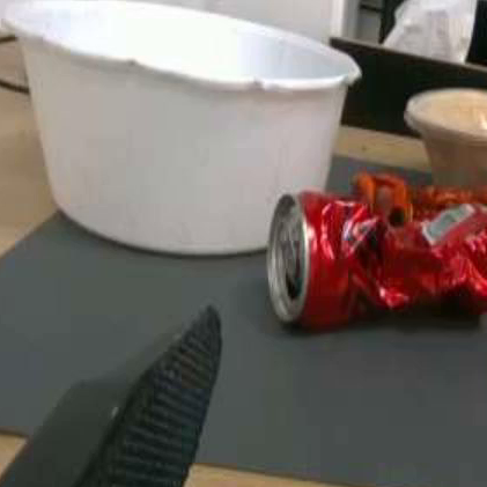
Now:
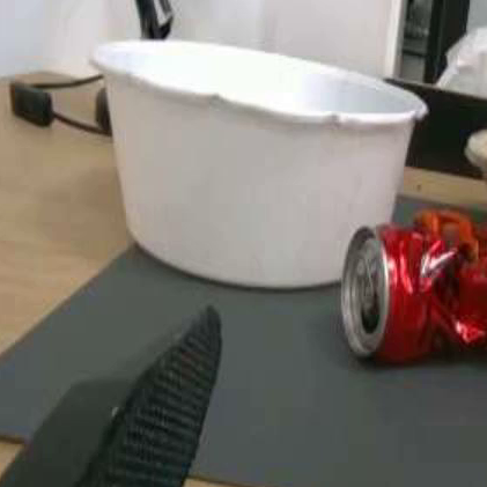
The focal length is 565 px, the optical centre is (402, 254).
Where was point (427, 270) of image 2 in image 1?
[349, 237]
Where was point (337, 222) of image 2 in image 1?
[265, 188]
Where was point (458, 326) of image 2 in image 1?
[382, 292]
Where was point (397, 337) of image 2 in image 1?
[318, 304]
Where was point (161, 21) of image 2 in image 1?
out of view
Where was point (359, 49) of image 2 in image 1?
[305, 5]
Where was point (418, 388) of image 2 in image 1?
[340, 352]
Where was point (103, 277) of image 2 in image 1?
[23, 246]
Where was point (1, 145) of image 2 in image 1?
out of view
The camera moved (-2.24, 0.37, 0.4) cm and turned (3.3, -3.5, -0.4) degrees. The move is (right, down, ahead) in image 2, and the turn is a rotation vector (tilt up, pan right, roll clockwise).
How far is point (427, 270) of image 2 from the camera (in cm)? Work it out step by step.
In image 1: (349, 237)
Lens distortion: small
Corrected for the turn = (349, 237) rotated by (-3.3, 3.5, 0.4) degrees = (384, 269)
Shift in x = 384 - 427 = -43 px
Pixels from centre = 384 - 402 = -18 px
Depth = (focal length * move right - pixels from centre * move ahead) / shift = (565 * (-2.24) - (-18) * 0.4) / (-43) = (-1265.6 - (-7.2)) / (-43) = -1258.4 / (-43) = 29.3 cm
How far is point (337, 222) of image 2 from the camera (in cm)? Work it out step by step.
In image 1: (265, 188)
Lens distortion: small, but non-square pixels can throw off triangulation
Depth ~ 34.6 cm
